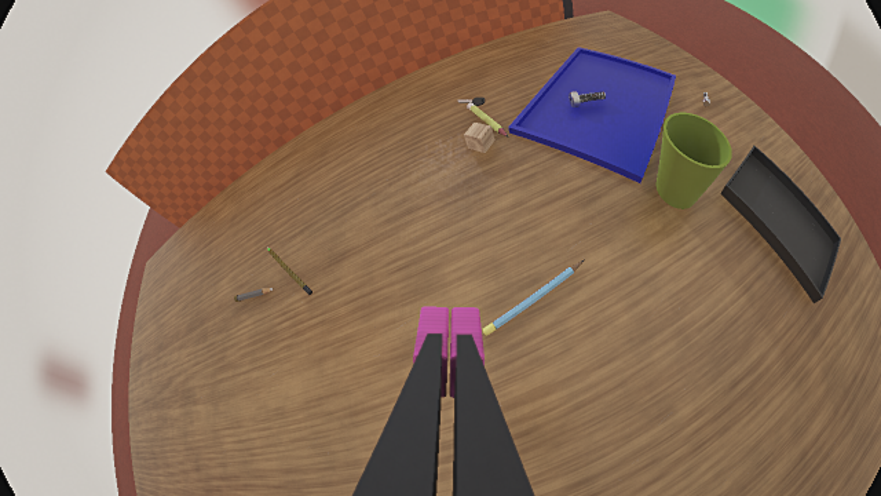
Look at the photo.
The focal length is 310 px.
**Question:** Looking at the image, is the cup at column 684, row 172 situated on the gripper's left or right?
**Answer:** right

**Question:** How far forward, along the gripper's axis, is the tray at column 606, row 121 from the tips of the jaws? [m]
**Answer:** 0.302 m

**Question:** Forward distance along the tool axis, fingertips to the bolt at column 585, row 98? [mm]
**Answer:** 327 mm

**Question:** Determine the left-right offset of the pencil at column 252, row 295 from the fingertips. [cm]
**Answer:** left 28.9 cm

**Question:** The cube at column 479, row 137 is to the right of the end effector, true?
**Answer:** yes

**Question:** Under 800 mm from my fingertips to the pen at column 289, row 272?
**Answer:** yes

